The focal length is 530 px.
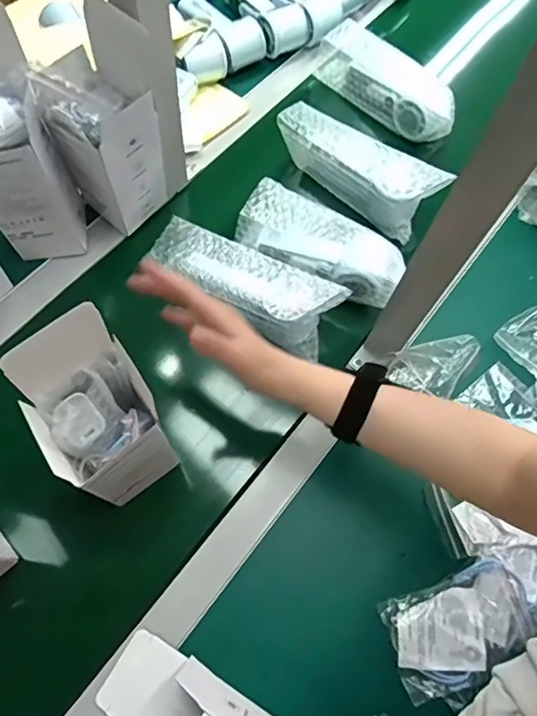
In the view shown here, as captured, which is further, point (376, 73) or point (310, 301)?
point (376, 73)

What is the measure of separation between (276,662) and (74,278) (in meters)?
0.49

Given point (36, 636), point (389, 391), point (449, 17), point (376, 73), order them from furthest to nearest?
point (449, 17)
point (376, 73)
point (36, 636)
point (389, 391)

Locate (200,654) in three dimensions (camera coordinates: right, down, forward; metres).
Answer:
(-0.072, 0.313, 0.560)

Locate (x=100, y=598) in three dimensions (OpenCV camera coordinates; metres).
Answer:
(-0.227, 0.325, 0.715)

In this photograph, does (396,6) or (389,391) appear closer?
(389,391)

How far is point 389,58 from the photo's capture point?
2.356 feet

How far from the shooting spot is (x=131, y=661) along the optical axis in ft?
1.54

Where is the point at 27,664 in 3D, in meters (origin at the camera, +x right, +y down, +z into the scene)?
(-0.291, 0.371, 0.641)

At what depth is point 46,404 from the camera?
0.38 metres

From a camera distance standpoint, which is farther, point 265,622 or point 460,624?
point 265,622

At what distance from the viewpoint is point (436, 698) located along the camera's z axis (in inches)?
18.59

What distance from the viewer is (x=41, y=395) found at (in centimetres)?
37.8

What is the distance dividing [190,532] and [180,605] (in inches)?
3.92

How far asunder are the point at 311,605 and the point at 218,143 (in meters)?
0.58

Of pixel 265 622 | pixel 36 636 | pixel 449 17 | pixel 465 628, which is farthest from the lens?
pixel 449 17

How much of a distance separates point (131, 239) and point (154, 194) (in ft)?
0.23

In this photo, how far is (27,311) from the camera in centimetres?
61.2

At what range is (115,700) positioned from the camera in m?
0.46

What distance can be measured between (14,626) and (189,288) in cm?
51.3

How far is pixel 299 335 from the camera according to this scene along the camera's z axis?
0.57m

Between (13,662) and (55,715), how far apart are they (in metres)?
0.08

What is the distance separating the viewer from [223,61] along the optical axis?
0.71 m
